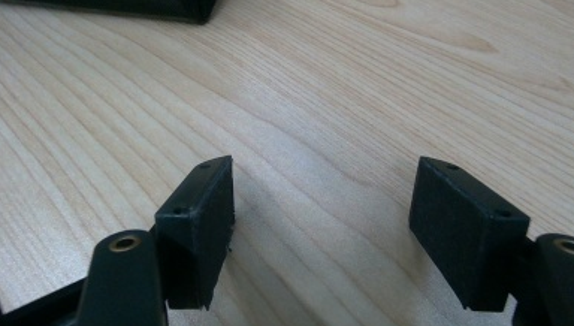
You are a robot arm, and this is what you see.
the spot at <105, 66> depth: 0.146 m
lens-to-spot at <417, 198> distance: 0.088 m
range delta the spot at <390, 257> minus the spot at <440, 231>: 0.022 m
